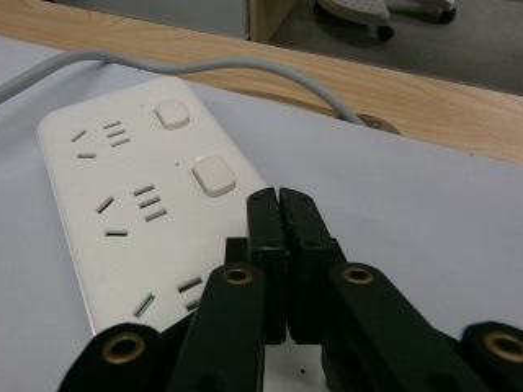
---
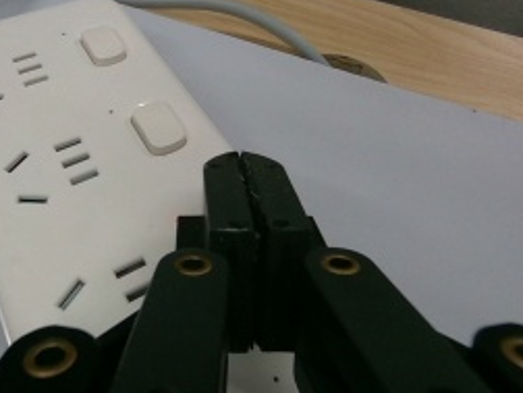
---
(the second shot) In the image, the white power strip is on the left.
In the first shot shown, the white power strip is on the left.
